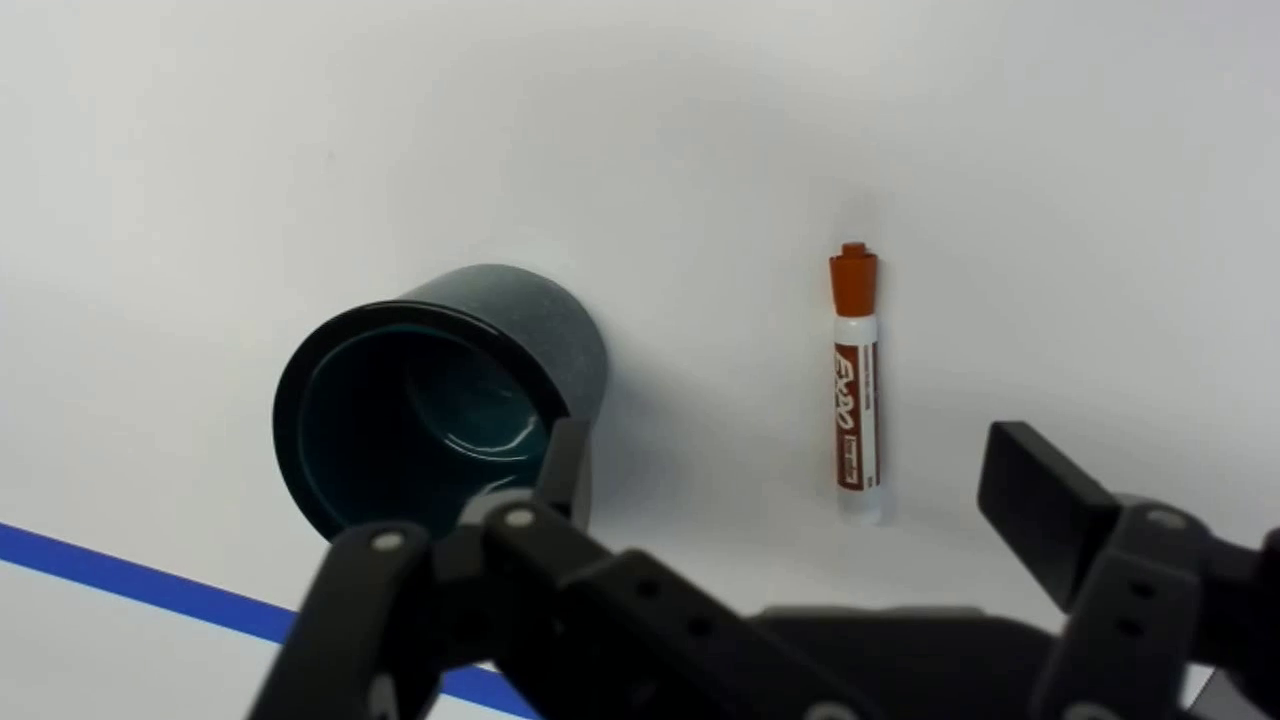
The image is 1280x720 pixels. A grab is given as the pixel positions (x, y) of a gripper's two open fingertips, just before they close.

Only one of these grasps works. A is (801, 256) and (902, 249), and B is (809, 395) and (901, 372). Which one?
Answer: B

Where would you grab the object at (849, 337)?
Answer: [[807, 380], [903, 373]]

